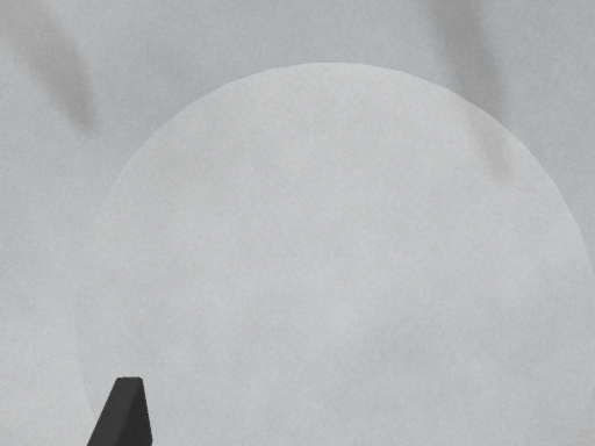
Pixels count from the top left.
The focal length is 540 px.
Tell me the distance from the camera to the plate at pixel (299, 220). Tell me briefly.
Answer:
It's roughly 13.8 cm from the lens.
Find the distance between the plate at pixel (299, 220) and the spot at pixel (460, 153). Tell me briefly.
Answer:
~4.3 cm
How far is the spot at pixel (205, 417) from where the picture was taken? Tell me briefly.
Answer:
Close to 14.1 cm.
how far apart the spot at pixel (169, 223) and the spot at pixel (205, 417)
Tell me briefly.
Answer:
Looks like 5.2 cm.
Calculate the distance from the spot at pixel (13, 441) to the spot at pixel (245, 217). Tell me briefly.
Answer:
It's about 8.5 cm.
